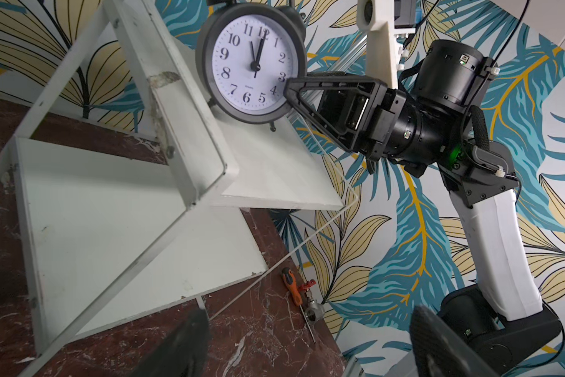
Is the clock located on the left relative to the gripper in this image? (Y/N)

Y.

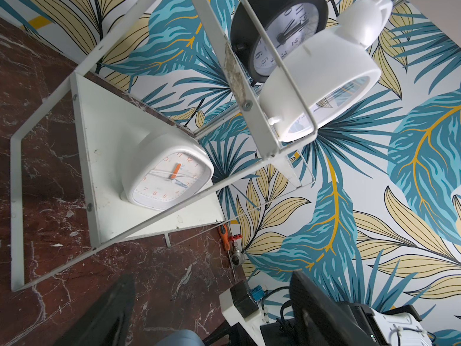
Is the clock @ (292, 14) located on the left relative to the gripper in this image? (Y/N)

N.

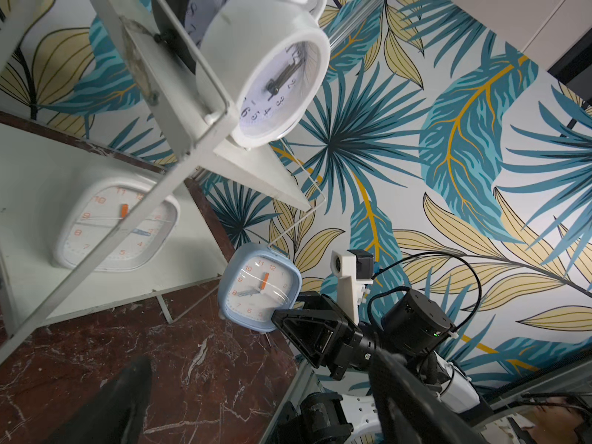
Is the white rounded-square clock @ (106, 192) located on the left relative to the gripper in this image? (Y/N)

Y.

